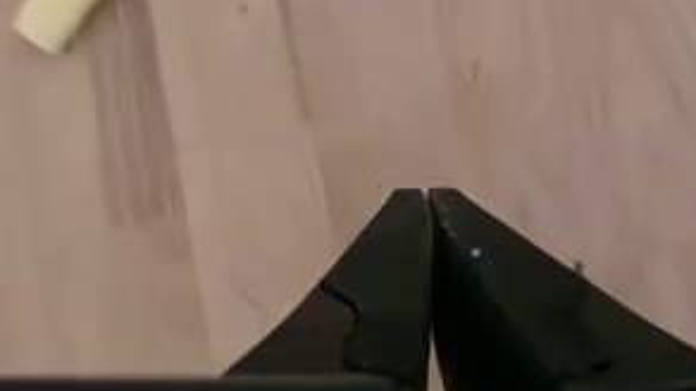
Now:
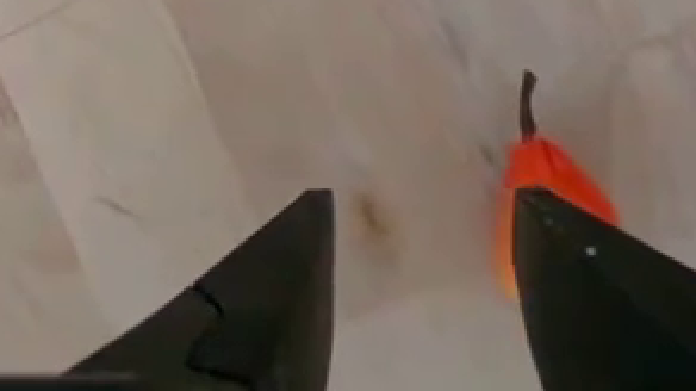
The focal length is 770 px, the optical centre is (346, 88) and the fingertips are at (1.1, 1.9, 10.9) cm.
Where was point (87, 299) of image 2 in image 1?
[205, 362]
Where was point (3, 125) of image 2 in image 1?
[172, 213]
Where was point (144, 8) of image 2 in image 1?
[298, 151]
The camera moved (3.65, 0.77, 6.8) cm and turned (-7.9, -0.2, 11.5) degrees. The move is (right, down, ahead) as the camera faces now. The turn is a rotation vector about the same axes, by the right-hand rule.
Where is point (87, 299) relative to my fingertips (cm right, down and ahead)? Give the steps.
Same point in image 1: (205, 362)
Lens distortion: small
With the camera's turn undone = (205, 362) rotated by (7.9, 0.2, -11.5) degrees = (258, 269)
Disparity in x = 258 - 87 = 171 px
Pixels from centre = 258 - 346 = -88 px
Depth = (focal length × move right - pixels from centre × move ahead) / disparity = (770 × 3.65 - (-88) × 6.8) / 171 = (2810.5 - (-598.4)) / 171 = 3408.9 / 171 = 19.9 cm
Right of the camera = (x - centre x) × depth / focal length = (87 - 346) × 19.9 / 770 = -6.7 cm
Down from the camera = (y - centre y) × depth / focal length = (299 - 88) × 19.9 / 770 = 5.5 cm
Offset = (right, down, depth) - fingertips = (-6.7, 5.5, 19.9) - (1.1, 1.9, 10.9) = (-7.8, 3.6, 9.0) cm
Is that point where the fingertips would close? no
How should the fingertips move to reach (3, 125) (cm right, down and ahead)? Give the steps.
Same point in image 1: (172, 213)
Lens distortion: small
With the camera's turn undone = (172, 213) rotated by (7.9, 0.2, -11.5) degrees = (195, 138)
Disparity in x = 195 - 3 = 192 px
Pixels from centre = 195 - 346 = -151 px
Depth = (focal length × move right - pixels from centre × move ahead) / disparity = (770 × 3.65 - (-151) × 6.8) / 192 = (2810.5 - (-1026.8)) / 192 = 3837.3 / 192 = 20.0 cm
Right of the camera = (x - centre x) × depth / focal length = (3 - 346) × 20.0 / 770 = -8.9 cm
Down from the camera = (y - centre y) × depth / focal length = (125 - 88) × 20.0 / 770 = 1.0 cm
Offset = (right, down, depth) - fingertips = (-8.9, 1.0, 20.0) - (1.1, 1.9, 10.9) = (-10.0, -0.9, 9.1) cm
Is that point where the fingertips would close? no
